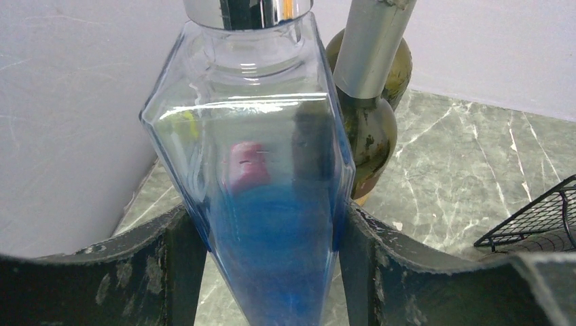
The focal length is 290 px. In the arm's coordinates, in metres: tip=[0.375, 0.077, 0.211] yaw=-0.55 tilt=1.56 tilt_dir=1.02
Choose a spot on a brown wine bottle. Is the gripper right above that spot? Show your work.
Brown wine bottle: pixel (367, 50)
Spot straight below the gripper: (269, 299)
Error right in the image ≈ 0.040 m
Error up in the image ≈ 0.049 m
Image right, in the arm's axes = (cos(yaw), sin(yaw)) = (cos(-0.55), sin(-0.55)) = (0.853, -0.523)
Image up, in the arm's axes = (-sin(yaw), cos(yaw)) = (0.523, 0.853)
Move = error right × image right + error up × image up = 0.040 × (0.853, -0.523) + 0.049 × (0.523, 0.853) = (0.060, 0.021) m
Target = tip + move = (0.375, 0.077) + (0.060, 0.021) = (0.435, 0.098) m
Length of the move = √(0.060² + 0.021²) = 0.064 m
Lined up (within 0.02 m)? 0.064 ≥ 0.02, so no
